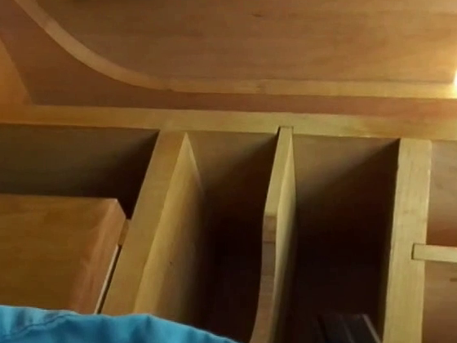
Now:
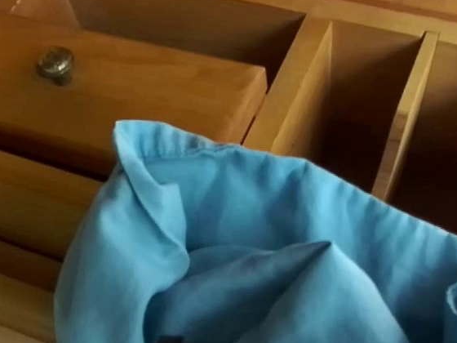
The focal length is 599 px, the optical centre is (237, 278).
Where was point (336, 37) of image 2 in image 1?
[196, 146]
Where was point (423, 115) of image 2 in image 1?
[301, 203]
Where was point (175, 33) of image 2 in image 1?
[37, 167]
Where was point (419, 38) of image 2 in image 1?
[275, 135]
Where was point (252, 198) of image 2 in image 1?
out of view
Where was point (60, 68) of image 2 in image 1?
out of view
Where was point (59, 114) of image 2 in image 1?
out of view
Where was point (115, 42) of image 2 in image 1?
out of view
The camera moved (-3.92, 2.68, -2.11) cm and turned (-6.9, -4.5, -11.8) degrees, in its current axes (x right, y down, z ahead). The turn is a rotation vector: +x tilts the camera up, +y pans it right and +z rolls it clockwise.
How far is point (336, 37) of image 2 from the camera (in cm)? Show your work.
Same point in image 1: (196, 146)
Lens distortion: small
Without the rotation = (196, 146) rotated by (6.9, 4.5, 11.8) degrees = (279, 68)
Disparity in x = 279 - 336 = -57 px
Pixels from centre = 279 - 237 = 42 px
Depth = (focal length * move right - pixels from centre * move ahead) / disparity = (599 * (-3.92) - 42 * (-2.11)) / (-57) = (-2348.08 - (-88.62)) / (-57) = -2259.46 / (-57) = 39.6 cm
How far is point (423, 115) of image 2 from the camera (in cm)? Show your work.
Same point in image 1: (301, 203)
Lens distortion: small
Without the rotation = (301, 203) rotated by (6.9, 4.5, 11.8) degrees = (373, 148)
Disparity in x = 373 - 423 = -50 px
Pixels from centre = 373 - 237 = 136 px
Depth = (focal length * move right - pixels from centre * move ahead) / disparity = (599 * (-3.92) - 136 * (-2.11)) / (-50) = (-2348.08 - (-286.96)) / (-50) = -2061.12 / (-50) = 41.2 cm
